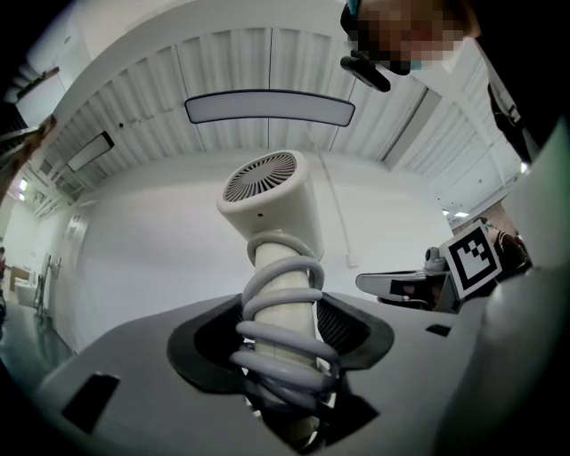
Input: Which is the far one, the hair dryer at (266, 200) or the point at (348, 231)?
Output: the point at (348, 231)
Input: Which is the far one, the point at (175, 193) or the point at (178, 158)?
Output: the point at (178, 158)
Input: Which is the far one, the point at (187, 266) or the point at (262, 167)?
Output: the point at (187, 266)
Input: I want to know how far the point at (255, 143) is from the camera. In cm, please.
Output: 123.4 cm
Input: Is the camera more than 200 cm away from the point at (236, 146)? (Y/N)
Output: N
